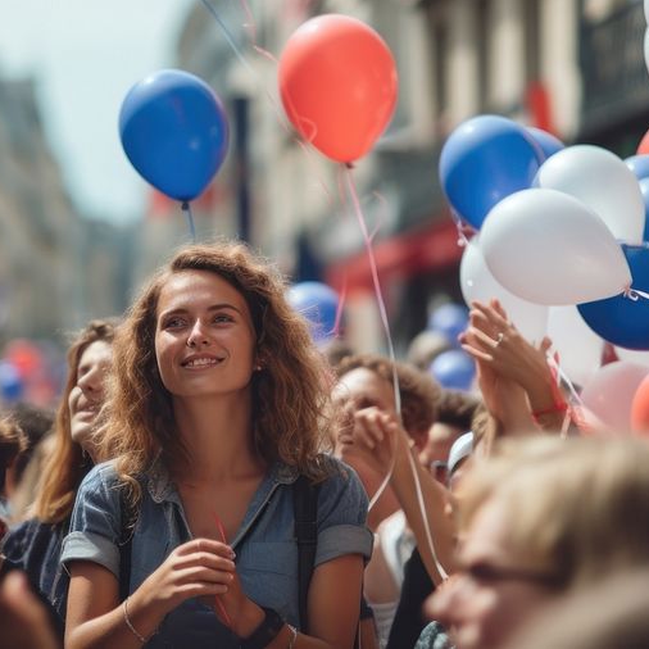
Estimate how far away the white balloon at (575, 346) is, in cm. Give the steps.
Edge pixels: (548, 307), (599, 369)
True size ≈ 27.8 cm
Apparent size = sqrt((599 - 548)^2 + (369 - 307)^2) = 80 px
Focal length ≈ 1430 px
Depth = focal length * true size / apparent size = 1430 * 27.8 / 80 = 496.9 cm
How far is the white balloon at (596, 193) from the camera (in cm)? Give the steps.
Edge pixels: (539, 167), (643, 238)
True size ≈ 37.0 cm
Apparent size = sqrt((643 - 539)^2 + (238 - 167)^2) = 126 px
Depth = focal length * true size / apparent size = 1430 * 37.0 / 126 = 419.9 cm
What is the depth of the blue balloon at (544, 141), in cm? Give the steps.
Edge pixels: (525, 125), (544, 161)
True size ≈ 14.6 cm
Apparent size = sqrt((544 - 525)^2 + (161 - 125)^2) = 41 px
Depth = focal length * true size / apparent size = 1430 * 14.6 / 41 = 509.2 cm
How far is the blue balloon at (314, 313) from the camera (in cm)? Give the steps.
Edge pixels: (295, 284), (331, 340)
True size ≈ 33.0 cm
Apparent size = sqrt((331 - 295)^2 + (340 - 284)^2) = 67 px
Depth = focal length * true size / apparent size = 1430 * 33.0 / 67 = 704.3 cm
